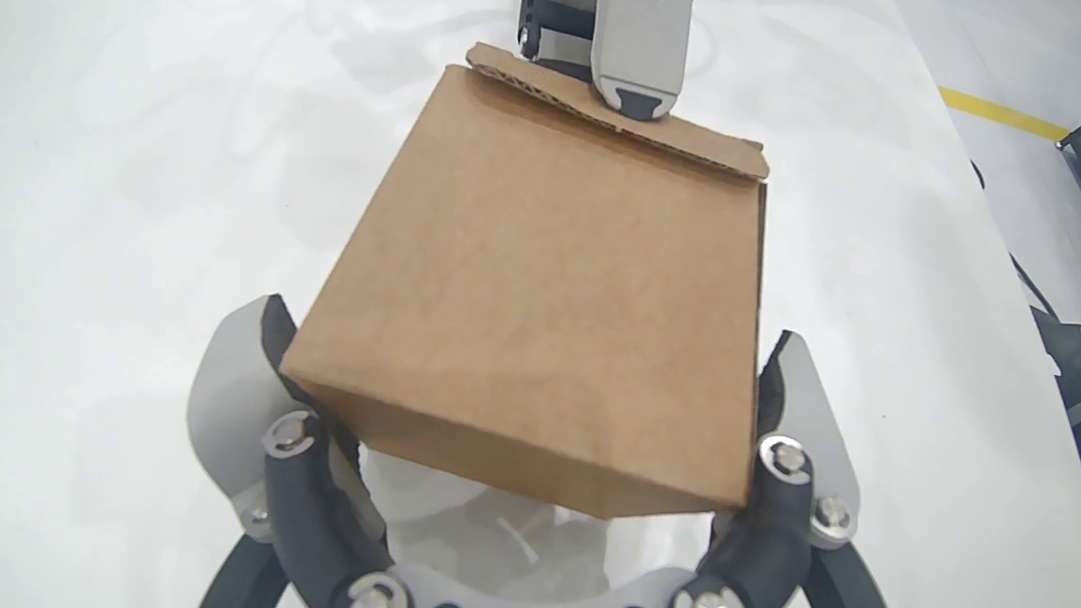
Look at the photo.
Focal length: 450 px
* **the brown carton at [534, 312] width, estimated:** 3.2 inches
